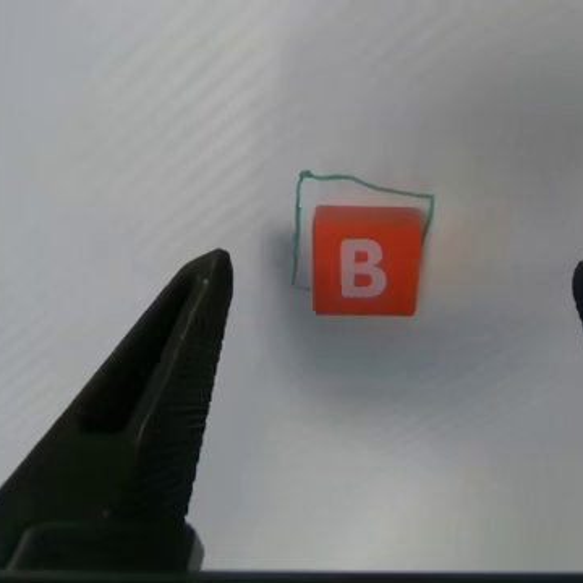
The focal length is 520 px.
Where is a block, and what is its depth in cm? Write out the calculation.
Location: (365, 235)
Endpoints: (365, 314), (368, 207)
Apparent size = √((368 − 365)² + (314 − 207)²) = 107 px
Physical size ≈ 3.1 cm
Depth = focal length × physical size ÷ apparent size = 520 × 3.1 ÷ 107 = 15.1 cm
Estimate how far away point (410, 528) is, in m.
0.212
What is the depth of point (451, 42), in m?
0.137
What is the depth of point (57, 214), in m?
0.155
